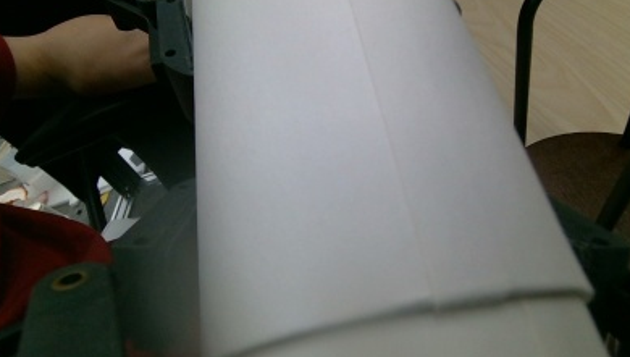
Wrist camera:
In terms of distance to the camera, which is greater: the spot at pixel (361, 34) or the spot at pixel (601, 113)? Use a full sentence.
Looking at the spot at pixel (361, 34) and the spot at pixel (601, 113), the one further back is the spot at pixel (601, 113).

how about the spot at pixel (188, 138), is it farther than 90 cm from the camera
no

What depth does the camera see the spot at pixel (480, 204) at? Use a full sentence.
Seen from the camera, the spot at pixel (480, 204) lies at a depth of 6.1 cm.

